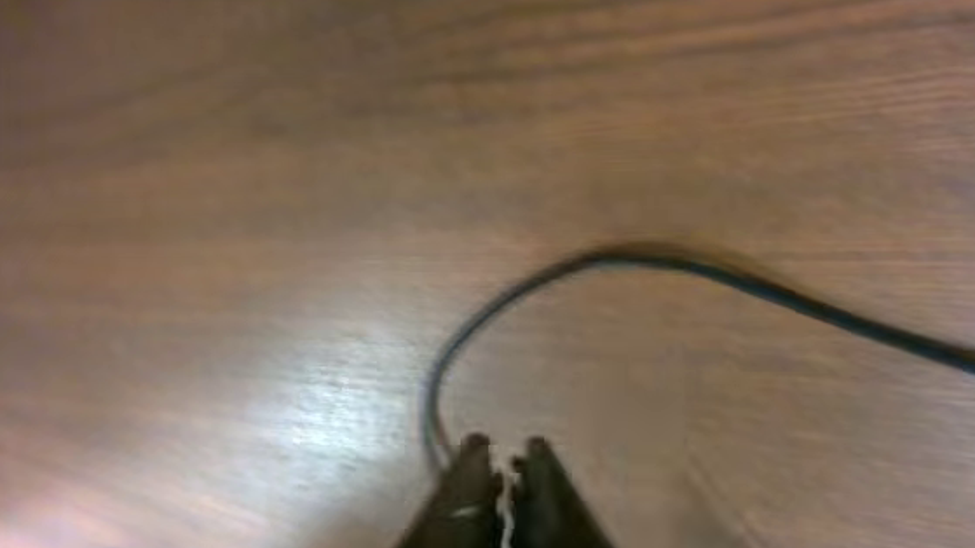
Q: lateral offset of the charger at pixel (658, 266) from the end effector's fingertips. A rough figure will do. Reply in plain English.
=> With respect to the gripper tips, the lateral displacement of the charger at pixel (658, 266) is 5 cm to the right.
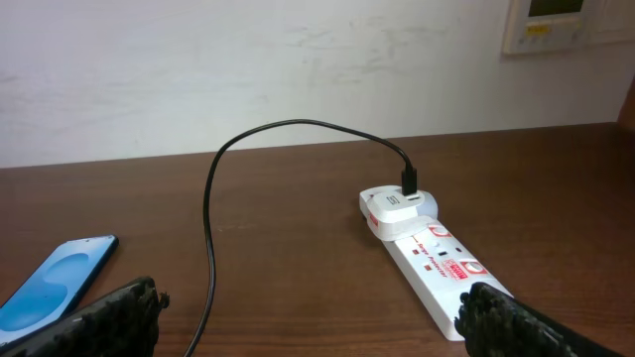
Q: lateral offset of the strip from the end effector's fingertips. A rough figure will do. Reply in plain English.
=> With respect to the gripper tips, the lateral displacement of the strip is 11 cm to the right.
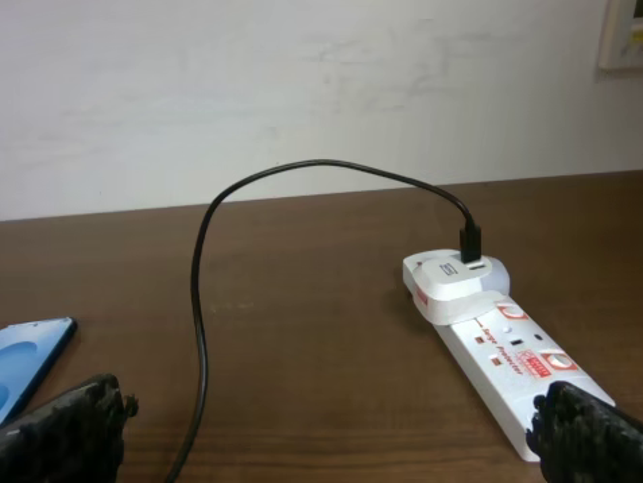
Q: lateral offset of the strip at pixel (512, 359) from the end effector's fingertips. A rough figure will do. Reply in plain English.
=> With respect to the gripper tips, the lateral displacement of the strip at pixel (512, 359) is 12 cm to the right.
